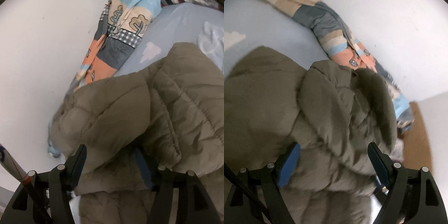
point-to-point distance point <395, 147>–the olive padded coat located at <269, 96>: 87 centimetres.
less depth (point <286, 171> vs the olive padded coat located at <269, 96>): Point <286, 171>.
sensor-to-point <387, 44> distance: 69 centimetres.
